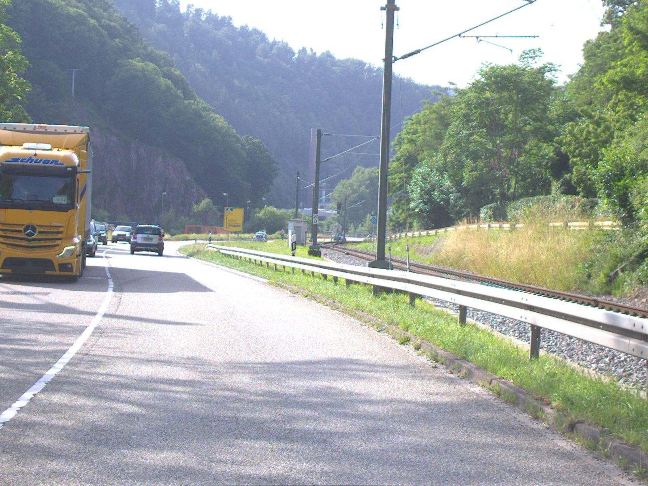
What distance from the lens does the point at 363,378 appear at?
14220 millimetres

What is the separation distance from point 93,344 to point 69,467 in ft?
29.3

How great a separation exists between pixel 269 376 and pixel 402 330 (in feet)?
18.5

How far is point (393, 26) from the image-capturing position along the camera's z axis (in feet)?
114

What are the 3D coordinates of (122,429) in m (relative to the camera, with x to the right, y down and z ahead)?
(-1.52, 1.40, 10.44)

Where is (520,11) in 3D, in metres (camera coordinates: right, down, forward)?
(4.95, -5.79, 35.03)

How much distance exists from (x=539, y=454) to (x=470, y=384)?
4097 millimetres

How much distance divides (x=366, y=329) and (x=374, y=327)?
64 centimetres

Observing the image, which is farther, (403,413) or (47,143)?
(47,143)

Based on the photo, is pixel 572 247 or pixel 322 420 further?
pixel 572 247

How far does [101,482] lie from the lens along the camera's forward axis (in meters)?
8.33

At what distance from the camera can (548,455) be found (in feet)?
31.2

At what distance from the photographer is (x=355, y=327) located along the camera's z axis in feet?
69.8

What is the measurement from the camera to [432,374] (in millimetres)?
14712

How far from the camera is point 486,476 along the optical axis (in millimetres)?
8686

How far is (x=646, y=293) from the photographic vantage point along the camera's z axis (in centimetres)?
3217

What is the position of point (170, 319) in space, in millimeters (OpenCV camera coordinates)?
(-2454, 1217, 22134)

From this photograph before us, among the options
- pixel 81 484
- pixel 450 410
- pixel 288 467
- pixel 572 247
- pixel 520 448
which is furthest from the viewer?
pixel 572 247

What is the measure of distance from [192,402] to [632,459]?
14.8 ft

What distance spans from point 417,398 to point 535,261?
34.4 meters

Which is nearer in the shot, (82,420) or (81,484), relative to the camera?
(81,484)

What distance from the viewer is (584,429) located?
1013 centimetres

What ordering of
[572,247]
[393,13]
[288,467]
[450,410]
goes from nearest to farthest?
[288,467] < [450,410] < [393,13] < [572,247]
